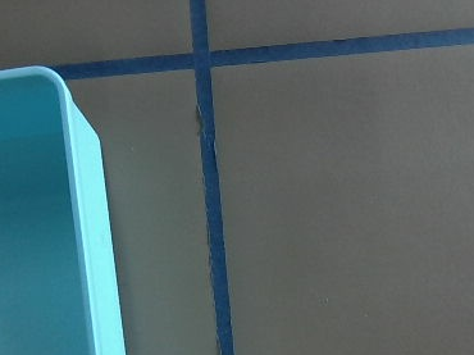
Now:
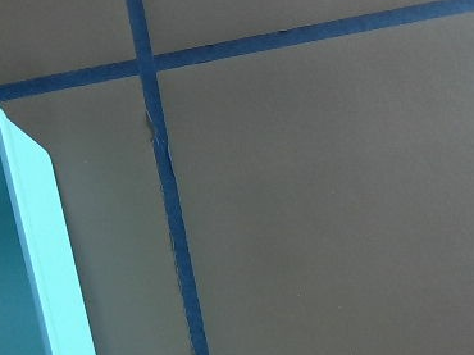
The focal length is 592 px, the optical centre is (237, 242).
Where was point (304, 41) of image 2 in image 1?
[358, 52]
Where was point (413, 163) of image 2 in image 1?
[452, 182]
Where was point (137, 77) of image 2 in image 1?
[192, 71]
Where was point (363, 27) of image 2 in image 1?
[417, 44]
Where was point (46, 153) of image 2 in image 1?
[97, 135]
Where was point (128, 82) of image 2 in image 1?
[182, 75]
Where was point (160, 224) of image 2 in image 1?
[199, 217]
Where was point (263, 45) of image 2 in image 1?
[317, 52]
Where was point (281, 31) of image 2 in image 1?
[336, 40]
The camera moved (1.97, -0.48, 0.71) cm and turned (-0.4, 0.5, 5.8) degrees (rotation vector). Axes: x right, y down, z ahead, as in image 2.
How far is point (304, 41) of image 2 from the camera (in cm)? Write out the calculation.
Match in image 1: (358, 52)
Lens distortion: small
Without the rotation = (358, 52) rotated by (0.4, -0.5, -5.8) degrees = (333, 37)
Shift in x = 333 − 304 = 29 px
Pixels from centre = 333 − 237 = 96 px
Depth = (focal length × move right − pixels from centre × move ahead) ÷ shift = (592 × 1.97 − 96 × 0.71) ÷ 29 = (1166.24 − 68.16) ÷ 29 = 1098.08 ÷ 29 = 37.9 cm
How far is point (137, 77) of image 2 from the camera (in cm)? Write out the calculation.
Match in image 1: (192, 71)
Lens distortion: small
Without the rotation = (192, 71) rotated by (0.4, -0.5, -5.8) degrees = (169, 72)
Shift in x = 169 − 137 = 32 px
Pixels from centre = 169 − 237 = -68 px
Depth = (focal length × move right − pixels from centre × move ahead) ÷ shift = (592 × 1.97 − (-68) × 0.71) ÷ 32 = (1166.24 − (-48.28)) ÷ 32 = 1214.52 ÷ 32 = 38.0 cm
